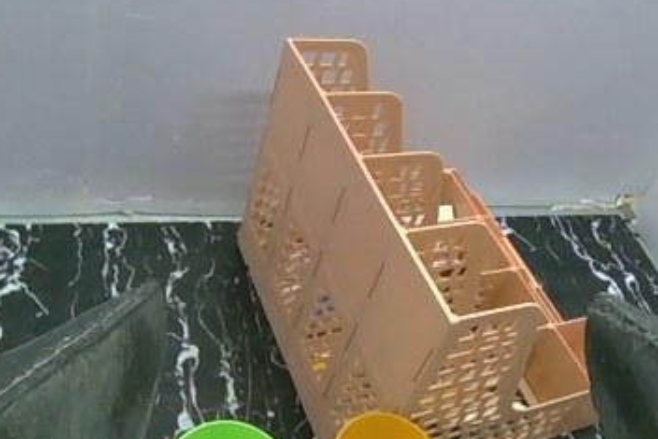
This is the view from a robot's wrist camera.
**Question:** Looking at the image, how far left or right of the fingertips is the peach lattice basket at x=404, y=307 (cm)? Digits only. Use signs: + is right.
**Answer:** 1.7

**Question:** if the hand moves 15 centimeters straight ahead, does it still fall short of the peach lattice basket at x=404, y=307
**Answer:** yes

